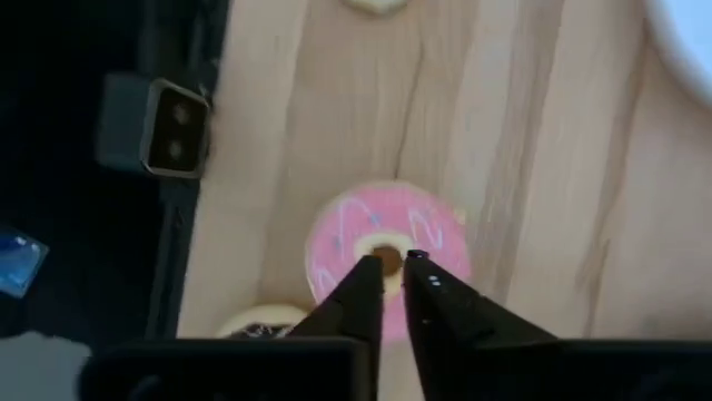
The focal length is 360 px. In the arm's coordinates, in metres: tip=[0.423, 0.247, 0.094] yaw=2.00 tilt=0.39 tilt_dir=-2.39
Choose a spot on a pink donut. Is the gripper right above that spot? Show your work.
Pink donut: at (382, 209)
Spot straight below the gripper: (396, 245)
Error right in the image ~ -0.007 m
Error up in the image ~ 0.016 m
Image right, in the arm's axes = (cos(yaw), sin(yaw)) = (cos(2.00), sin(2.00)) = (-0.416, 0.909)
Image up, in the arm's axes = (-sin(yaw), cos(yaw)) = (-0.909, -0.416)
Move = error right * image right + error up * image up = -0.007 * (-0.416, 0.909) + 0.016 * (-0.909, -0.416) = (-0.012, -0.013) m
Target = tip + move = (0.423, 0.247) + (-0.012, -0.013) = (0.411, 0.234) m
Length of the move = sqrt((-0.012)**2 + (-0.013)**2) = 0.018 m
Lined up (within 0.02 m)? 0.018 < 0.02, so yes
